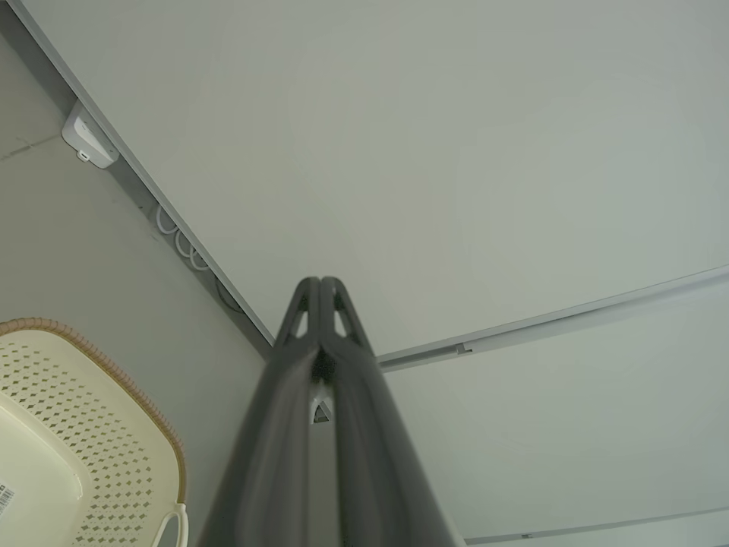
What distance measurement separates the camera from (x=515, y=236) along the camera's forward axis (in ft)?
2.34

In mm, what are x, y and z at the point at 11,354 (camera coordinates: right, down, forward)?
(-362, 84, 341)

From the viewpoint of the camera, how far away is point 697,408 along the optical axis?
1.02 meters

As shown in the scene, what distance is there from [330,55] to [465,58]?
192mm

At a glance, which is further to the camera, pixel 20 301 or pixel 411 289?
pixel 411 289

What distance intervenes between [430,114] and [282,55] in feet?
0.78

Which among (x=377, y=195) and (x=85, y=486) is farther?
(x=377, y=195)

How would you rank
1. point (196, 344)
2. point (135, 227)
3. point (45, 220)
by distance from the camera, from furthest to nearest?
1. point (196, 344)
2. point (135, 227)
3. point (45, 220)

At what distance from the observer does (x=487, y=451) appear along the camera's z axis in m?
1.17

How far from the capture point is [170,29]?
49.3 cm

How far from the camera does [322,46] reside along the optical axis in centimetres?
51.5

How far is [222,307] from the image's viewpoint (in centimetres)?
85.3

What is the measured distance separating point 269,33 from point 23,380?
0.54m

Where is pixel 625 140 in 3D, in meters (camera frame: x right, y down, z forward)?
(0.412, -0.211, 0.608)

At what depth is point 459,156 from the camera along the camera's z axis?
0.62 meters

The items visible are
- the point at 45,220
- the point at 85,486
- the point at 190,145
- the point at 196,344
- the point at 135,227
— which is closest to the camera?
the point at 85,486

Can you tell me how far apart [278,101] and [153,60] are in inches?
7.74

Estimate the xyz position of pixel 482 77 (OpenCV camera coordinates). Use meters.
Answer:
(0.172, -0.286, 0.547)

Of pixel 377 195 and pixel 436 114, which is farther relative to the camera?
pixel 377 195

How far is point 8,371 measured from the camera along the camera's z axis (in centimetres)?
35.7

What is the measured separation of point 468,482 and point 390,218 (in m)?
1.05

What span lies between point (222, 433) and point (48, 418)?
0.37 meters

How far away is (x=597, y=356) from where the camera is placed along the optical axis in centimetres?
90.6
